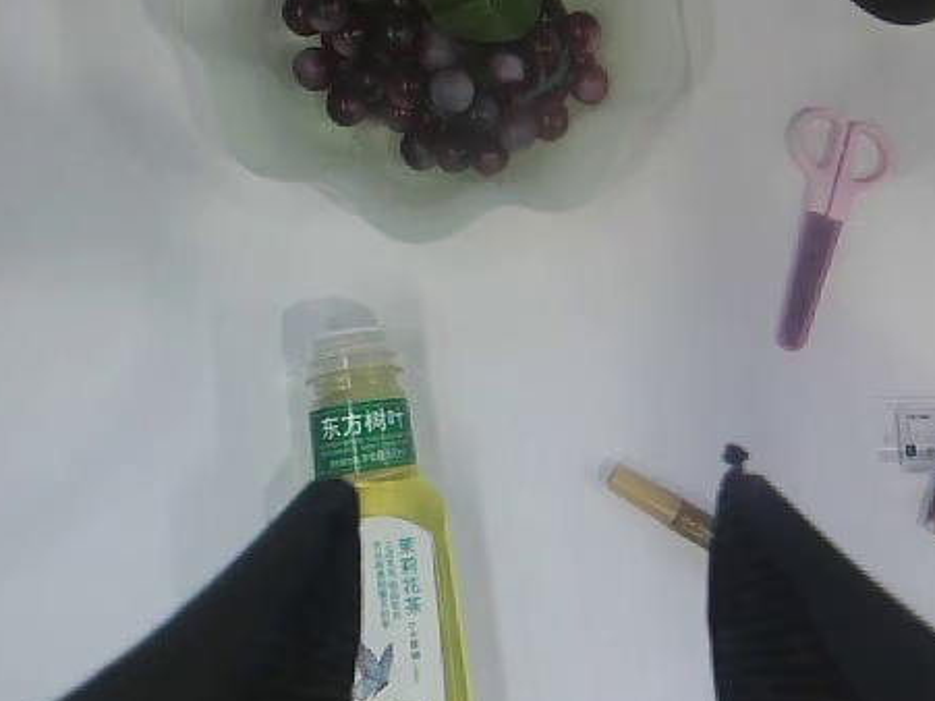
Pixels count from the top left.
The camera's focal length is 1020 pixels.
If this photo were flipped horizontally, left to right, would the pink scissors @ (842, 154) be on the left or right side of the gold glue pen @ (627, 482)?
left
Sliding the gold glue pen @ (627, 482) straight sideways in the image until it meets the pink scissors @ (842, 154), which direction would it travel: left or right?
right
